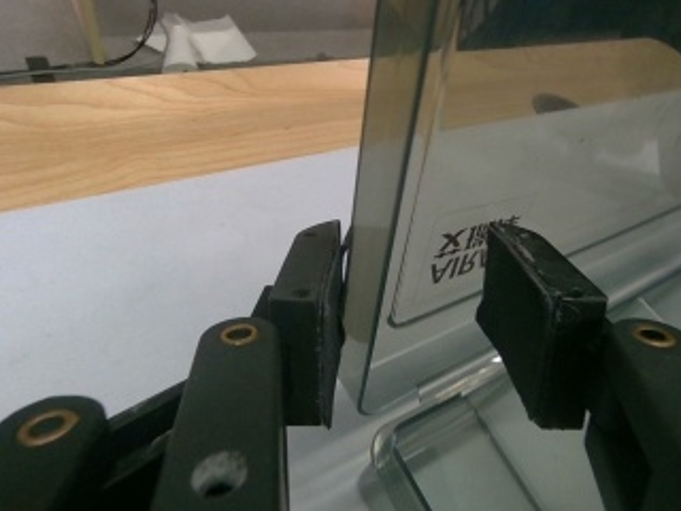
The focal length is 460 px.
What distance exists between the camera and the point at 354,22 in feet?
5.67

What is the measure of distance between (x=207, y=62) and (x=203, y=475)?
1.44 m

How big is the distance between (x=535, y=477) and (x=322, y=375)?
0.10 meters

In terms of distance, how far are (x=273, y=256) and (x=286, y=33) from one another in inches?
63.52

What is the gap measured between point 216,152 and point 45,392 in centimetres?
13.5

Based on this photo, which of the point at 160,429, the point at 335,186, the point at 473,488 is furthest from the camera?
the point at 335,186

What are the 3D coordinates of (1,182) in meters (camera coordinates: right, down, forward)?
(-0.138, -0.030, 0.196)

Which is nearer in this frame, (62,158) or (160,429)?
(160,429)

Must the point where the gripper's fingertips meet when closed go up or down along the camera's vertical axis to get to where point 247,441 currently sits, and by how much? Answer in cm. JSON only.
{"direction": "down", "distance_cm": 1.9}

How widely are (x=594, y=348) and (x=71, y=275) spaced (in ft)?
0.50

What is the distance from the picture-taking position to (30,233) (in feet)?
0.53

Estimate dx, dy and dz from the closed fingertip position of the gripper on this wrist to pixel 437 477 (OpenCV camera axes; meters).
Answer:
(0.013, 0.065, 0.026)

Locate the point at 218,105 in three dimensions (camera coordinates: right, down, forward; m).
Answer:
(-0.066, -0.081, 0.254)

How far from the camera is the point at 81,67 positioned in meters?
1.24

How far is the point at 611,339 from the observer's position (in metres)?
0.07

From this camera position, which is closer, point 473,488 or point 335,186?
point 473,488

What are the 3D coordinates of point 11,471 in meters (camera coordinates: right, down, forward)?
(-0.036, 0.023, 0.052)

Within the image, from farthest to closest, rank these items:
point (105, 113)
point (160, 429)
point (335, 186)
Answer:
point (105, 113) > point (335, 186) > point (160, 429)

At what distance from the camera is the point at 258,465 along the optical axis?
0.05 meters

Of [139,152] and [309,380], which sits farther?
[139,152]

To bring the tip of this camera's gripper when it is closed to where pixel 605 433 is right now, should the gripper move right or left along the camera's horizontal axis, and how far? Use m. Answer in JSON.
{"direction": "right", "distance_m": 0.024}

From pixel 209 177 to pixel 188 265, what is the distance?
1.74 inches

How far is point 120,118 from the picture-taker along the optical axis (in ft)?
0.76

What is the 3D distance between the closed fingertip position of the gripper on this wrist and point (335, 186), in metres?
0.10

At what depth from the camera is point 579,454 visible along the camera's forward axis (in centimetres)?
14.8

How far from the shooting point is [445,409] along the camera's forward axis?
0.15m

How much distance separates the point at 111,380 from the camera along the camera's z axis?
13.7 cm
